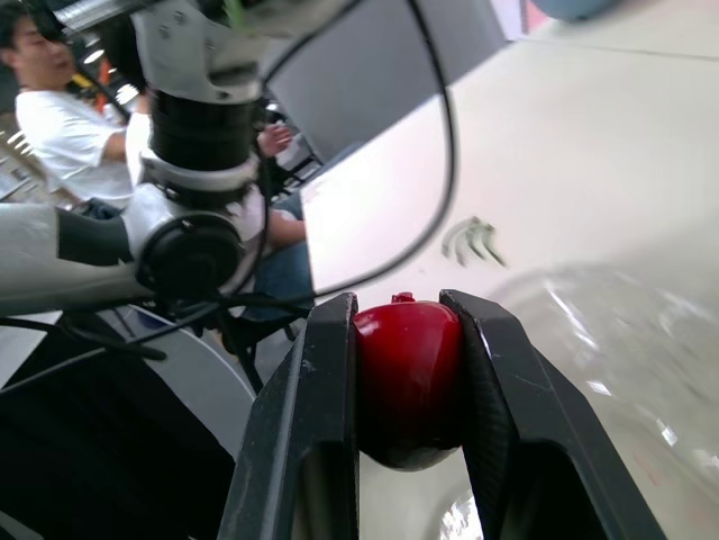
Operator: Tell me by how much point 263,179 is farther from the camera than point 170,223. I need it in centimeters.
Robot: Something like 4.1 cm.
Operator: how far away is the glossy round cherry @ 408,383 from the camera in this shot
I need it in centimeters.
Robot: 7.4 cm, roughly.
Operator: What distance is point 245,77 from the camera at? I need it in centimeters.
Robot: 22.9 cm from the camera.
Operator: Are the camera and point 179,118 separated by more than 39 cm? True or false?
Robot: false
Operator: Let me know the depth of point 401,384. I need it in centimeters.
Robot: Around 7.4 cm.
